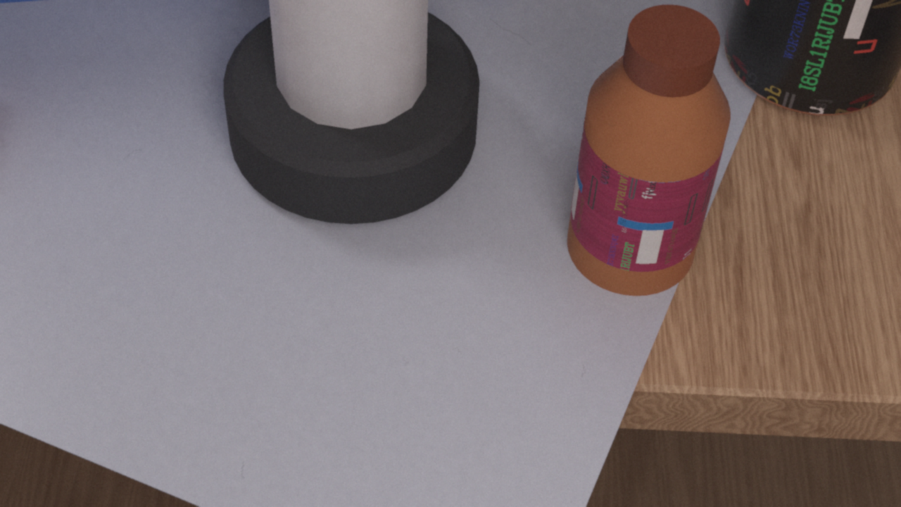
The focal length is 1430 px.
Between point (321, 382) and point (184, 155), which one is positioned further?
point (184, 155)

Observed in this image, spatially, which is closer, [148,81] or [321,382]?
[321,382]

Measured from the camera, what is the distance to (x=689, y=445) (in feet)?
4.664

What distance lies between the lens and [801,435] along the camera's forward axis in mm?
530

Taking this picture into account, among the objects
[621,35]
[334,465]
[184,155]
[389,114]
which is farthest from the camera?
[621,35]

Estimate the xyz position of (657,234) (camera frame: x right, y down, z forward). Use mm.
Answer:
(73, -7, 505)

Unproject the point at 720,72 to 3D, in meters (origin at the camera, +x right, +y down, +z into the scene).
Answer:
(0.115, -0.077, 0.608)

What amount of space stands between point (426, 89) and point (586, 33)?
10.5 centimetres

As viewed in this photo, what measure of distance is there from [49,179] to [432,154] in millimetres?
153

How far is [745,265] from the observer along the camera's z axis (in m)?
0.545

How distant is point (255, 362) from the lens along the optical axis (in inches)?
20.09

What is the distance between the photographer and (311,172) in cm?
52.5

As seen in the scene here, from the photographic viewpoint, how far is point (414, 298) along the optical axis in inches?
20.86

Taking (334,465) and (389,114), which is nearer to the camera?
(334,465)

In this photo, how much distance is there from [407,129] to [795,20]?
0.158 meters

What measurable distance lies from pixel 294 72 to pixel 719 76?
0.627ft

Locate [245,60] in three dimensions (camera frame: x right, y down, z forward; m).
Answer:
(-0.080, -0.075, 0.555)

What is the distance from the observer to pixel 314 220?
552mm

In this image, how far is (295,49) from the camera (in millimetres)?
512

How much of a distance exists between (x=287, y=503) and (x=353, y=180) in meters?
0.122

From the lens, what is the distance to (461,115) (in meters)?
0.542

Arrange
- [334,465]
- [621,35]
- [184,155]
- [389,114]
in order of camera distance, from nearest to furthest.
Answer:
[334,465]
[389,114]
[184,155]
[621,35]

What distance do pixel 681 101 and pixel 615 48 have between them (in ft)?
0.505
